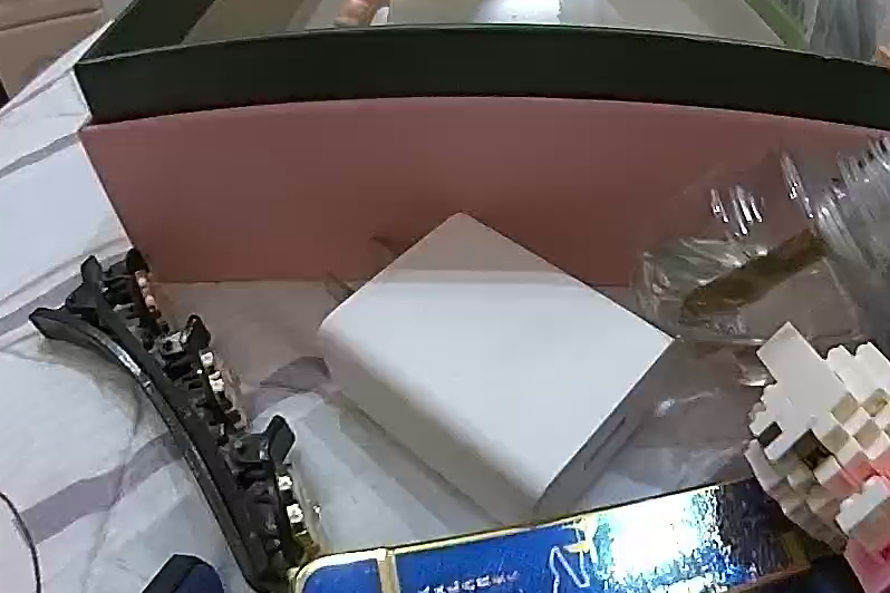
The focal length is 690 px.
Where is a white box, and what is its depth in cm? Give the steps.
Location: (491, 361)
Opposite edges: (416, 453), (562, 272)
Span in pixels = √((562 - 416)² + (453 - 272)²) = 233 px
Physical span ≈ 4.0 cm
Depth = focal length × physical span / span in pixels = 690 × 4.0 / 233 = 11.8 cm
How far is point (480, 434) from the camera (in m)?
0.102
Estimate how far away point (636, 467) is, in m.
0.119
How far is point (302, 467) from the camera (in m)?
0.117
